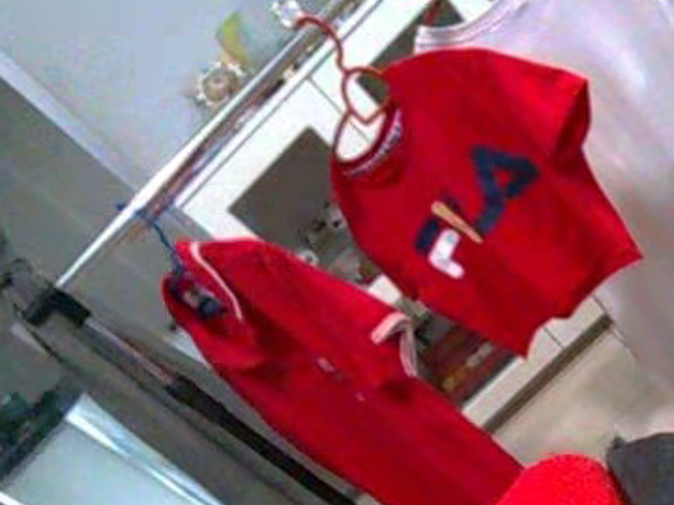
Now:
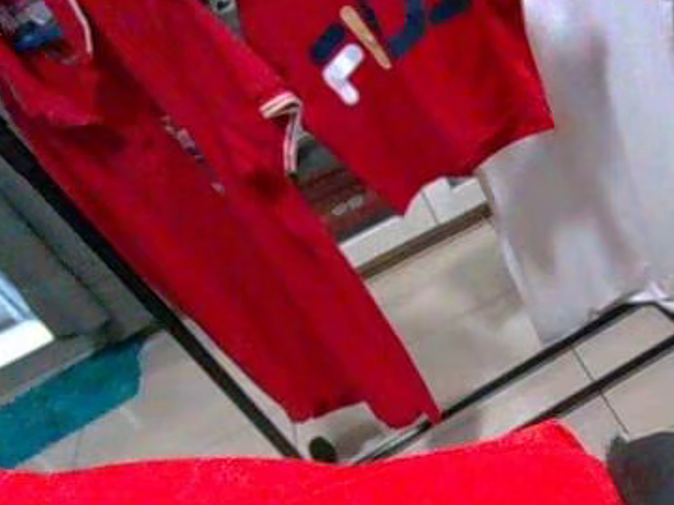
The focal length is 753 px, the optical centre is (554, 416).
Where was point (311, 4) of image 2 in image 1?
[407, 207]
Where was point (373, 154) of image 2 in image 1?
[490, 311]
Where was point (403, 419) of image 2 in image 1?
out of view
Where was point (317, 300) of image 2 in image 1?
[473, 457]
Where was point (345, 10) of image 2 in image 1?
[435, 205]
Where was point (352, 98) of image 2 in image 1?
[458, 272]
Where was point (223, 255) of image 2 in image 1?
[384, 438]
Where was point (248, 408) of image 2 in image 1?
out of view
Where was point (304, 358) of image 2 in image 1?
out of view
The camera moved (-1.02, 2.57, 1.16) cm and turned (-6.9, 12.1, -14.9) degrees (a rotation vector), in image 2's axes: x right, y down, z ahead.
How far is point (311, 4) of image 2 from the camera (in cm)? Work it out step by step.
In image 1: (407, 207)
Lens distortion: small
Without the rotation = (407, 207) rotated by (6.9, -12.1, 14.9) degrees = (302, 33)
Parallax in y = 33 - 4 = 29 px
Pixels from centre = 33 - 416 = -383 px
Depth = (focal length * move down - pixels from centre * move ahead) / parallax = (753 * 2.57 - (-383) * 1.16) / 29 = (1935.21 - (-444.28)) / 29 = 2379.49 / 29 = 82.1 cm
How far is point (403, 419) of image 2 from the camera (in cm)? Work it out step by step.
In image 1: out of view, so can't triangulate
Estimated depth ≈ 100.1 cm
